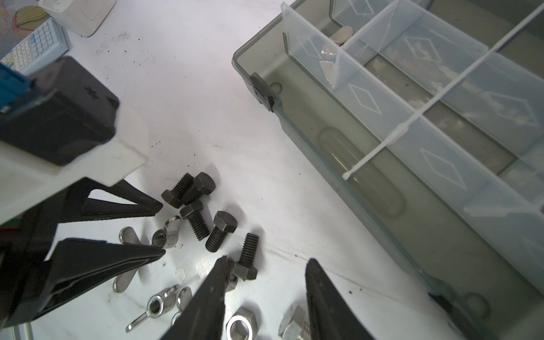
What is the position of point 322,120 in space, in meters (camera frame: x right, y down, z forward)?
(0.060, -0.039, 0.199)

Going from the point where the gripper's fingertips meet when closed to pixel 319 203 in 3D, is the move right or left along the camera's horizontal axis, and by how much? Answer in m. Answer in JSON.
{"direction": "right", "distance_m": 0.052}

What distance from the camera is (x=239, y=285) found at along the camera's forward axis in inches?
6.99

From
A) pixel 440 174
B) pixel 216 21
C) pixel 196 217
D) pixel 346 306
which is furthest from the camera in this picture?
pixel 216 21

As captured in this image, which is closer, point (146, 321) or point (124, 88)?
point (146, 321)

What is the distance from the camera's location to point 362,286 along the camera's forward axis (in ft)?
0.516

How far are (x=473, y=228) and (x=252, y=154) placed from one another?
19.5 cm

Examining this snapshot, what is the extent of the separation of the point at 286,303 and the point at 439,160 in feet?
0.523

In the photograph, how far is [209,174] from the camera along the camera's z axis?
214 millimetres

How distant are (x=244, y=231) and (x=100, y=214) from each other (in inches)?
5.11

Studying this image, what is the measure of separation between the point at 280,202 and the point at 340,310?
127 mm

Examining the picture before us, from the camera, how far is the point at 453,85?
0.415ft

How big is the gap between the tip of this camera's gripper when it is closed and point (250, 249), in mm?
81

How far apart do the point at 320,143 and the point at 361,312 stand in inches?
5.47

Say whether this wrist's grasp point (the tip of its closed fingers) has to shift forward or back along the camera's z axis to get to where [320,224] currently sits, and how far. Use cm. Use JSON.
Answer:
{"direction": "forward", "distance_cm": 8.2}

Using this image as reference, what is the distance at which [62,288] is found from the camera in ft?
0.375

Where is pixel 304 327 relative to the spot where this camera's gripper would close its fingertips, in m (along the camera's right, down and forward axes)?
(0.031, 0.068, 0.050)

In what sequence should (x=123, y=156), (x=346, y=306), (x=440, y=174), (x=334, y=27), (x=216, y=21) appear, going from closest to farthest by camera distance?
(x=346, y=306)
(x=123, y=156)
(x=440, y=174)
(x=334, y=27)
(x=216, y=21)

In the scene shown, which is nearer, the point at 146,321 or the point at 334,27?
the point at 146,321

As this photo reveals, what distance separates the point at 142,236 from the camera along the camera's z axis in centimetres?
21.2

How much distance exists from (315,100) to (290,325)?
19.1cm

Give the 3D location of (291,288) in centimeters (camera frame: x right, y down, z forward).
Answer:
(2.3, 10.6, 16.8)

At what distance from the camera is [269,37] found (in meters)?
0.194

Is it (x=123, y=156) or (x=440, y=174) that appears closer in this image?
(x=123, y=156)

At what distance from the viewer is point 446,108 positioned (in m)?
0.175

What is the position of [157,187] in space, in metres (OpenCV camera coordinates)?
(-0.126, 0.030, 0.224)

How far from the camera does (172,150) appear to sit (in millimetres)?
233
